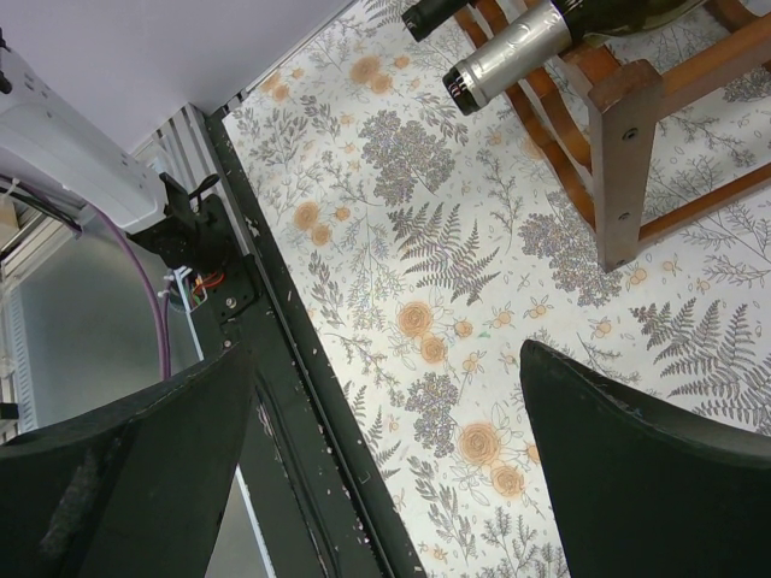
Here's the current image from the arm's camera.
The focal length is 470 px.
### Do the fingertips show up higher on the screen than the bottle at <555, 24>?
No.

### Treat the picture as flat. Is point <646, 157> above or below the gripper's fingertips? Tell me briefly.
Point <646, 157> appears above the gripper's fingertips in the picture.

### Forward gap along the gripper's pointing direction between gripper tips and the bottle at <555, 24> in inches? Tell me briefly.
Looks like 7.3 inches.

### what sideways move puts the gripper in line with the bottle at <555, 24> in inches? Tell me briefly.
Estimate: 3.5 inches to the right.

